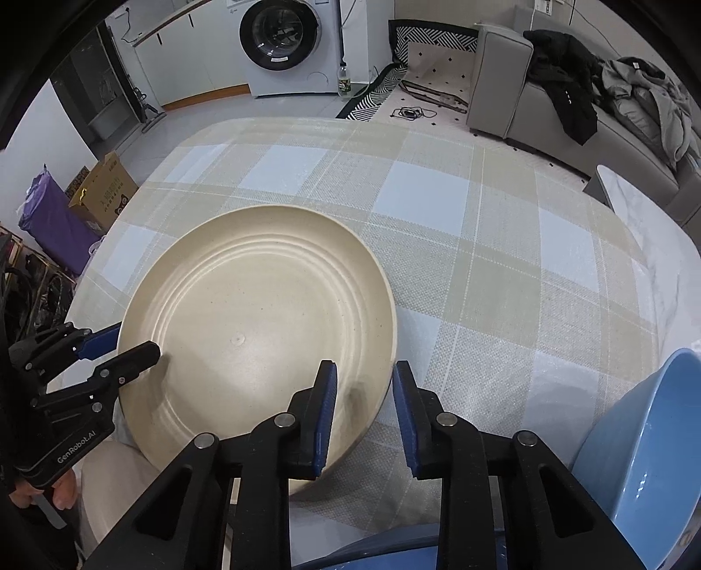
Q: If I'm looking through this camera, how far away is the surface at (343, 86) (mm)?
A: About 1182 millimetres from the camera.
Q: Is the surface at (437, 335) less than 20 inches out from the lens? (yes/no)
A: yes
